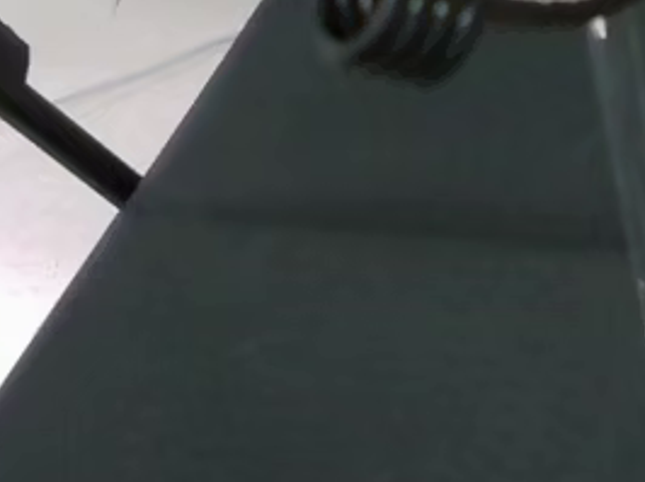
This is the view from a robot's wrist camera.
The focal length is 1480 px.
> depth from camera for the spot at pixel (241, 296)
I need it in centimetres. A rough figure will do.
62 centimetres from the camera.
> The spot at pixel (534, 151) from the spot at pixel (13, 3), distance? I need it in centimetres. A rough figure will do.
roughly 168 centimetres
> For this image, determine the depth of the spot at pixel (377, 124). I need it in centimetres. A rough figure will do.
Roughly 68 centimetres from the viewpoint.
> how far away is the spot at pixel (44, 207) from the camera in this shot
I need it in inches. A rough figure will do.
I'd estimate 72 inches.
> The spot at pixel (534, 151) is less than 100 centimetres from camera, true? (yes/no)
Yes.
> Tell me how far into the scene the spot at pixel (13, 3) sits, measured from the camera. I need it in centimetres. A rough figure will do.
That's 220 centimetres.
